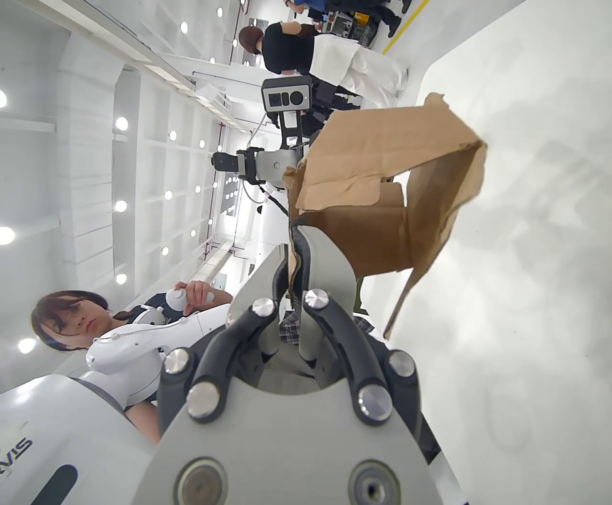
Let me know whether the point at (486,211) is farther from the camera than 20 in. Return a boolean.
False

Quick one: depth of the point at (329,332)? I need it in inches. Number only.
3.0

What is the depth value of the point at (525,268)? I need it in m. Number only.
0.226

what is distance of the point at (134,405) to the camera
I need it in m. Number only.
0.408

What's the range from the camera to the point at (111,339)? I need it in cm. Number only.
40.7

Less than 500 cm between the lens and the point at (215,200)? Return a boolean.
False

